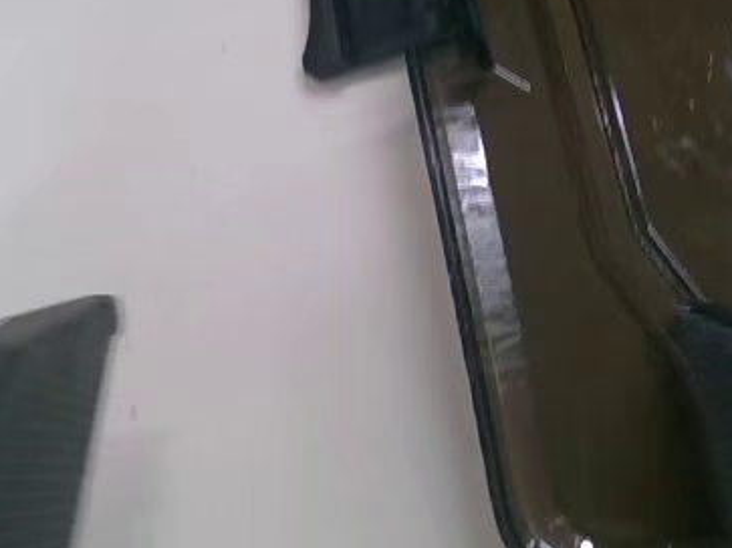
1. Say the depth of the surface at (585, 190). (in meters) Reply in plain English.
The camera is separated from the surface at (585, 190) by 0.112m.
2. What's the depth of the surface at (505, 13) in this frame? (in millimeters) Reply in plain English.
The z-distance from the camera to the surface at (505, 13) is 121mm.
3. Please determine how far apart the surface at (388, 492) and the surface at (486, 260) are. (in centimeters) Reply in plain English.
The Euclidean distance from the surface at (388, 492) to the surface at (486, 260) measures 3.7cm.
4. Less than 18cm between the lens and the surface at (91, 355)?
Yes.
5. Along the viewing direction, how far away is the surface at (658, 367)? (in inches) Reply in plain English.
The camera sees the surface at (658, 367) at a depth of 4.1in.
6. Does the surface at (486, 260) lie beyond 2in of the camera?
Yes.
